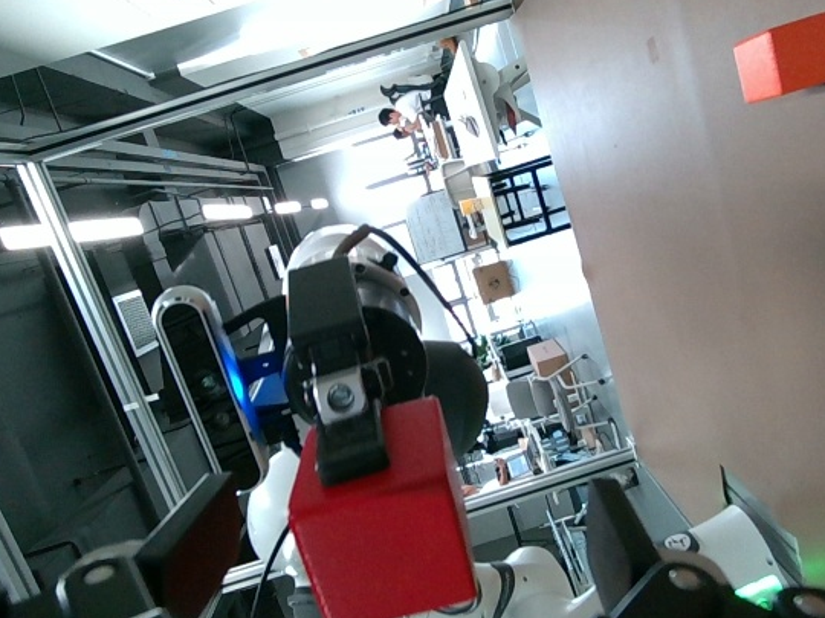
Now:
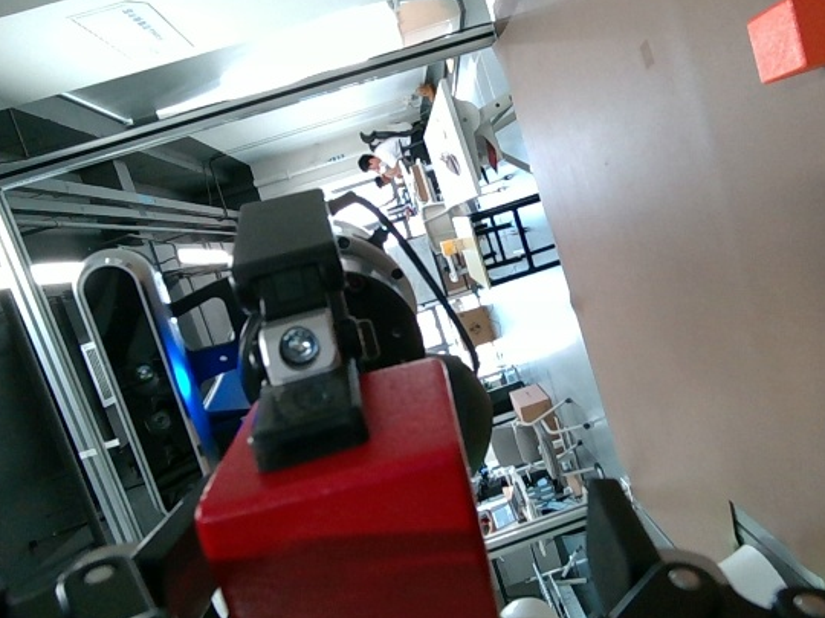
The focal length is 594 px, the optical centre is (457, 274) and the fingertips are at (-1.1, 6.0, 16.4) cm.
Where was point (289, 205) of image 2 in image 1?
[326, 275]
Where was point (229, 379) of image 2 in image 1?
[271, 380]
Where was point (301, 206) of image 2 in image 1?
[335, 276]
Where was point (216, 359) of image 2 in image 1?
[260, 365]
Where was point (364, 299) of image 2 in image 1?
[378, 327]
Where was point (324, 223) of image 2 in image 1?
[352, 293]
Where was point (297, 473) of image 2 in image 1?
[345, 488]
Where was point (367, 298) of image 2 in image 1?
[380, 326]
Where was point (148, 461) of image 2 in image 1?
[203, 423]
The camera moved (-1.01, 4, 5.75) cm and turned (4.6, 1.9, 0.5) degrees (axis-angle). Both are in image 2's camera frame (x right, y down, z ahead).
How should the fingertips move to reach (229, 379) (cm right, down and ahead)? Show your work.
In image 1: (271, 380)
Lens distortion: small
Without the rotation = (271, 380) rotated by (-4.6, -1.9, -0.5) degrees = (247, 433)
Shift in y = 433 - 379 = 54 px
Pixels from centre = 433 - 274 = 159 px
Depth = (focal length * move down - pixels from centre * move ahead) / shift = (594 * 4 - 159 * 5.75) / 54 = (2376 - 914.25) / 54 = 1461.75 / 54 = 27.1 cm
Right of the camera = (x - centre x) * depth / focal length = (229 - 457) * 27.1 / 594 = -10.4 cm
Down from the camera = (y - centre y) * depth / focal length = (379 - 274) * 27.1 / 594 = 4.8 cm
Offset = (right, down, depth) - fingertips = (-10.4, 4.8, 27.1) - (-1.1, 6.0, 16.4) = (-9.3, -1.2, 10.7) cm
If I closed now, would that point be between the fingertips? no
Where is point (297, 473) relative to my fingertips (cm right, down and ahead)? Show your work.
In image 1: (345, 488)
Lens distortion: small
Without the rotation = (345, 488) rotated by (-4.6, -1.9, -0.5) degrees = (323, 546)
Shift in y = 546 - 473 = 73 px
Pixels from centre = 546 - 274 = 272 px
Depth = (focal length * move down - pixels from centre * move ahead) / shift = (594 * 4 - 272 * 5.75) / 73 = (2376 - 1564) / 73 = 812 / 73 = 11.1 cm
Right of the camera = (x - centre x) * depth / focal length = (297 - 457) * 11.1 / 594 = -3.0 cm
Down from the camera = (y - centre y) * depth / focal length = (473 - 274) * 11.1 / 594 = 3.7 cm
Offset = (right, down, depth) - fingertips = (-3.0, 3.7, 11.1) - (-1.1, 6.0, 16.4) = (-1.9, -2.3, -5.3) cm
If I closed now, would that point be between the fingertips? no
